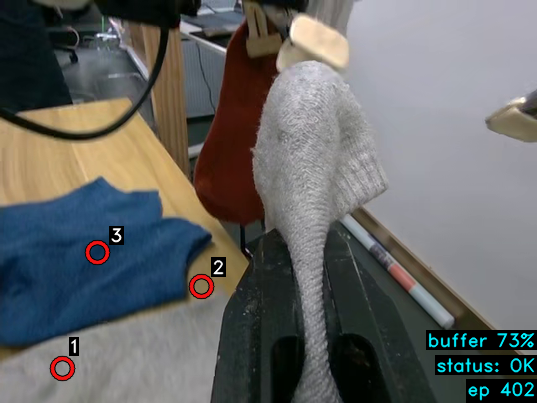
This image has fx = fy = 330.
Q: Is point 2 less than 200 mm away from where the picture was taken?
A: no
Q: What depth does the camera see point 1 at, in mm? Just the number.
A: 211
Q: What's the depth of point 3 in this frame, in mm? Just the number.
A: 283
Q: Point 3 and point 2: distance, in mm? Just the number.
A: 97
